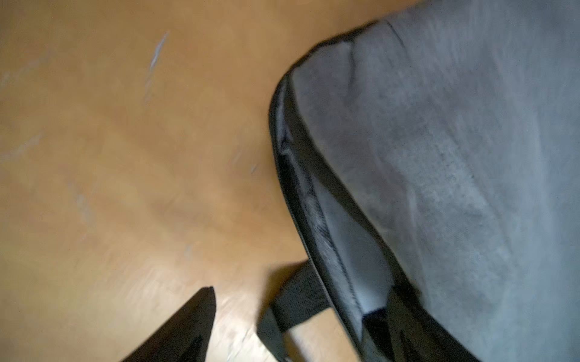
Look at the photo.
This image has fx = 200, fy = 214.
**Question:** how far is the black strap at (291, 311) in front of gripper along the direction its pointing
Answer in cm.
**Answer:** 2.0 cm

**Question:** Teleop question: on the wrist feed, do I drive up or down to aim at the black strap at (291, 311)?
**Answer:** Down

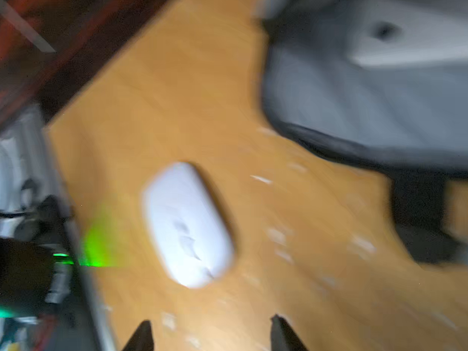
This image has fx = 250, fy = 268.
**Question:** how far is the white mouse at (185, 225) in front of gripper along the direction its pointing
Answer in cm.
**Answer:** 11.4 cm

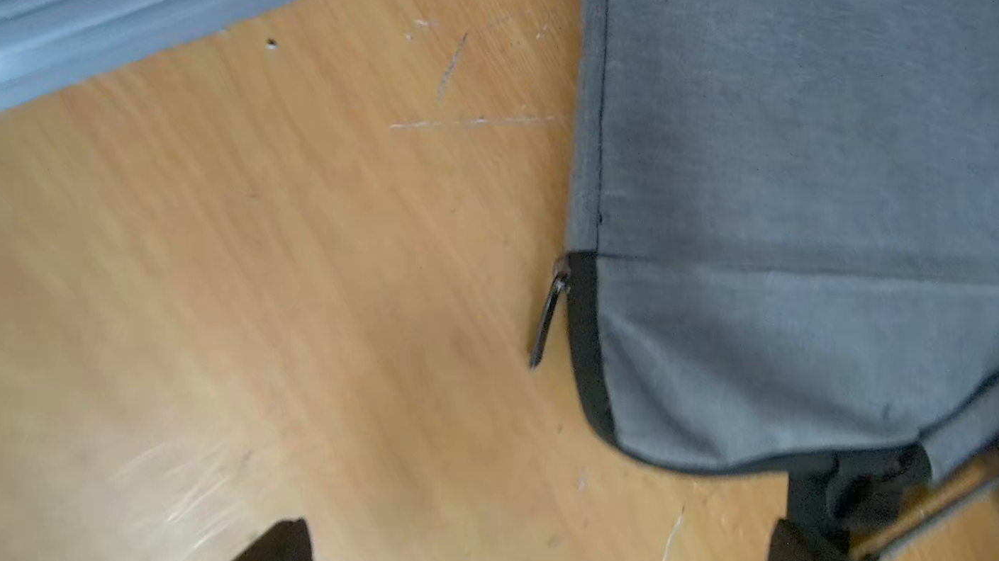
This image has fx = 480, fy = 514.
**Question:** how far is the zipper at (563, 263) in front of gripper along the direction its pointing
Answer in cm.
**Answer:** 9.5 cm

